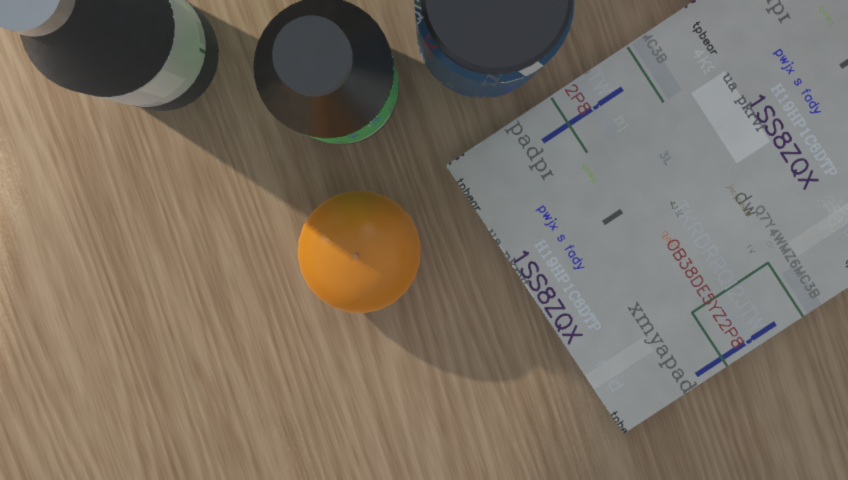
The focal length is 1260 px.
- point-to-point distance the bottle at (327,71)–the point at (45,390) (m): 0.285
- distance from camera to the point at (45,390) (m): 0.666
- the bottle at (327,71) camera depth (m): 0.481
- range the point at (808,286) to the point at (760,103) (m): 0.098
